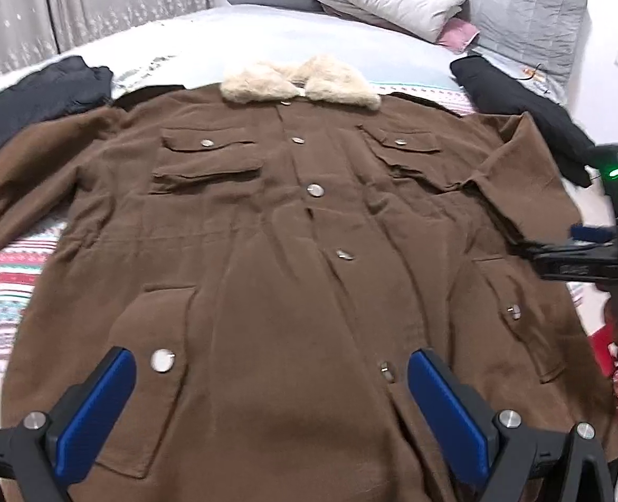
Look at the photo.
<question>How far from the camera would you say point (235, 444) is? In m, please. Leave out the unit.</question>
<answer>0.143</answer>
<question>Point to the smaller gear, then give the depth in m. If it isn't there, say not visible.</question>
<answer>not visible</answer>
<question>Tell me the distance between the camera and the blanket @ (14, 292). In m, please. Leave out the unit. If it isn't there, say not visible.</question>
<answer>0.204</answer>
<question>Checking: how far is point (131, 196) from my camera right now? In m, please. Leave out the unit.</question>
<answer>0.291</answer>
<question>Where in the image can you see the cream fur collar? If it isn't there, say not visible.</question>
<answer>(299, 81)</answer>
